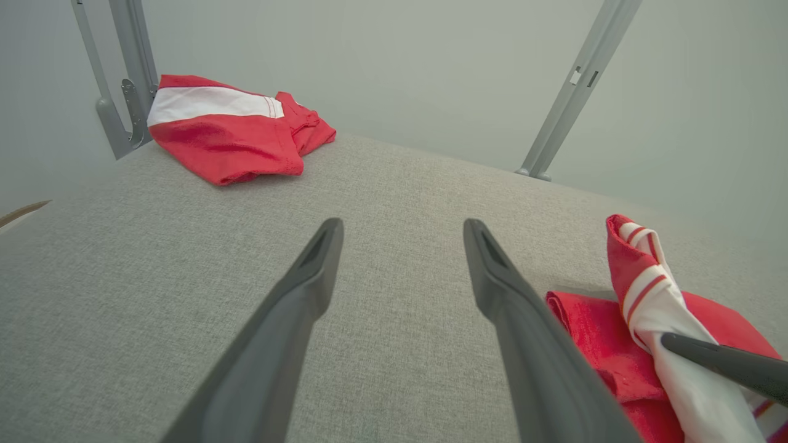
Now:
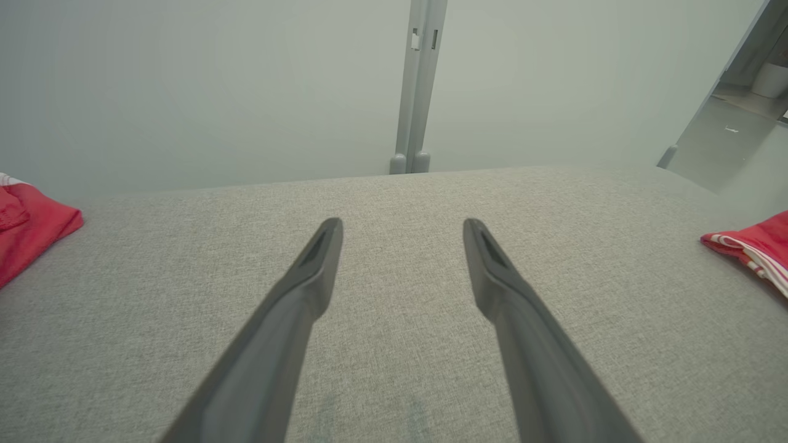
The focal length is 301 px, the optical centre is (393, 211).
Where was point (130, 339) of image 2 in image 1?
[377, 205]
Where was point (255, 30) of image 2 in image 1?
[450, 41]
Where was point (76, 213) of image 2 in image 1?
[333, 132]
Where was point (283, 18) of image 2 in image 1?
[475, 37]
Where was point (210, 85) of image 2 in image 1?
[401, 75]
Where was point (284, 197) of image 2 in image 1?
[454, 164]
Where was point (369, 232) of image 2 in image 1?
[517, 202]
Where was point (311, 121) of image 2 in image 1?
[462, 121]
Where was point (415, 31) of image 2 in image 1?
[578, 68]
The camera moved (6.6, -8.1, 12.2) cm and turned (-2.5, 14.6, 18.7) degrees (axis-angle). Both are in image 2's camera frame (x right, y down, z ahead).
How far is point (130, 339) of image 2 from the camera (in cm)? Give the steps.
Match in image 1: (377, 205)
Lens distortion: too large to triangulate
Depth ≈ 18.0 cm
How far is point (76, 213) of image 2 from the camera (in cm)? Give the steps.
Match in image 1: (333, 132)
Lens distortion: too large to triangulate
Depth ≈ 25.7 cm
